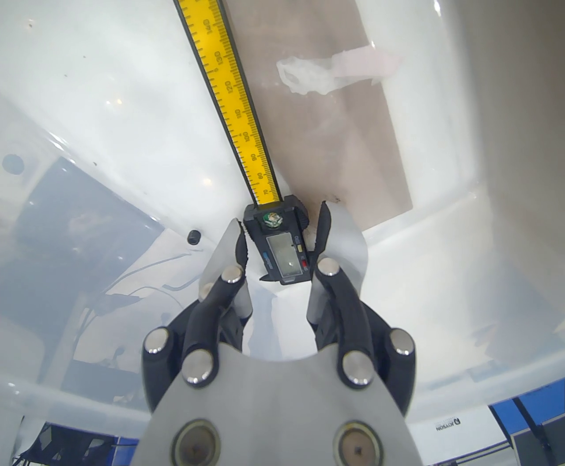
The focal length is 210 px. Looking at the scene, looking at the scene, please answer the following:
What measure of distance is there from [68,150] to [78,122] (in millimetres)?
18

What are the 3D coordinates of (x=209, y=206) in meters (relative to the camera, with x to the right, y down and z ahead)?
(-0.043, -0.010, 0.125)

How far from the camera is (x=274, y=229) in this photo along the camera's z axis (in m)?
0.115

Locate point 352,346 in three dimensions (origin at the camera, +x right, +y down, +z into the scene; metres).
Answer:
(0.020, 0.036, 0.061)

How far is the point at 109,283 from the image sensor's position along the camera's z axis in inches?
3.78

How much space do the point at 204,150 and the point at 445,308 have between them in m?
0.290

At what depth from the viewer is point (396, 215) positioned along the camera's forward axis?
13.9cm

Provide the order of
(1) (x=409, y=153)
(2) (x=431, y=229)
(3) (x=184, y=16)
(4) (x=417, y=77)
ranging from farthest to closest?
(2) (x=431, y=229)
(1) (x=409, y=153)
(4) (x=417, y=77)
(3) (x=184, y=16)

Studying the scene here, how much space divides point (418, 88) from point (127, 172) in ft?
0.490

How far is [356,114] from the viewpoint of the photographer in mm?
98

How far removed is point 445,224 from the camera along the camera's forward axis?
0.486 feet

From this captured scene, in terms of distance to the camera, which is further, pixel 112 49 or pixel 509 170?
pixel 509 170

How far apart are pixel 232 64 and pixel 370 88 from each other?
0.195ft

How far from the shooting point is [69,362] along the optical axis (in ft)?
0.227

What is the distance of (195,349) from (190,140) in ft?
0.292

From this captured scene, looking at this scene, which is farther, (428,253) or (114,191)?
(428,253)

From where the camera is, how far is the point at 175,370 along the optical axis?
0.062 meters

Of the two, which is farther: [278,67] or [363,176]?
[363,176]

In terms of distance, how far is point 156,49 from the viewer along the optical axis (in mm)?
77

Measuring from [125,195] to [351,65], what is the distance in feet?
0.432

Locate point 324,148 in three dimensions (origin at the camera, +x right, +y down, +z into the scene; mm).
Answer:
(21, -38, 107)

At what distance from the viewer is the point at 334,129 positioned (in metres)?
0.102

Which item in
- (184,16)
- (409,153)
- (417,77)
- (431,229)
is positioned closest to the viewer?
(184,16)
